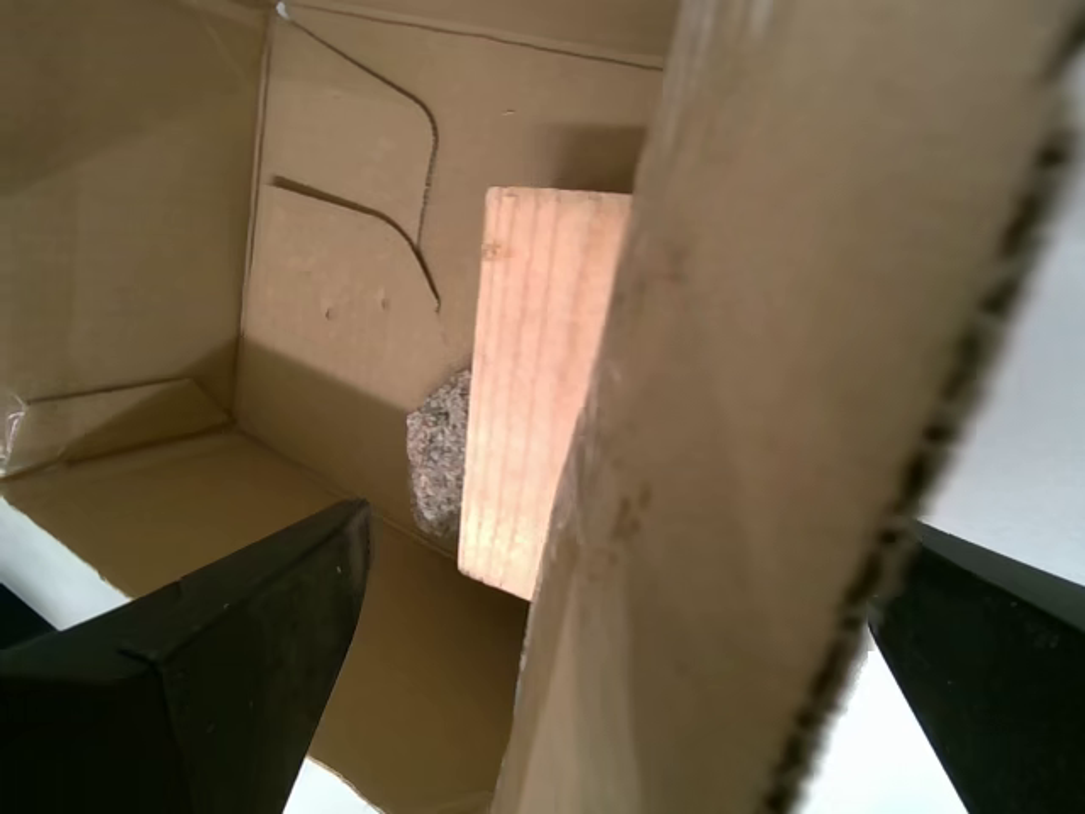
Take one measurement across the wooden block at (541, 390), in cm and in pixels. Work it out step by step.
Actual size ≈ 12.3 cm
Edge pixels: (524, 597), (559, 190)
Size in pixels = √((559 - 524)² + (597 - 190)²) = 409 px
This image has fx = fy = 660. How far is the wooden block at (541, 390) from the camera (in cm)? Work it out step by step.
Depth = focal length · actual size / size in pixels = 660 · 12.3 / 409 = 19.8 cm
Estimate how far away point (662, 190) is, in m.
0.08
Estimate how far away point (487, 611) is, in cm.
25.0
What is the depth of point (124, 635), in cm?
6.0
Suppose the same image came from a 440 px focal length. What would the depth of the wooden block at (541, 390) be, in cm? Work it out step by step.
Depth = focal length · actual size / size in pixels = 440 · 12.3 / 409 = 13.2 cm
